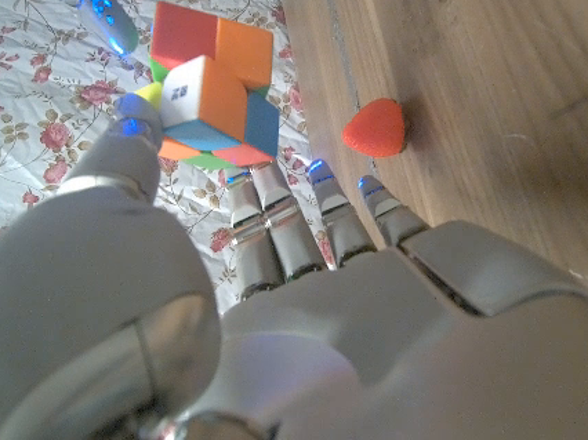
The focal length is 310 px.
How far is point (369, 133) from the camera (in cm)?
22.2
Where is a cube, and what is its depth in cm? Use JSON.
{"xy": [202, 94], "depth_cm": 11.2}
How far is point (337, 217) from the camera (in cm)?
13.1
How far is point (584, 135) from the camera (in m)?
0.112
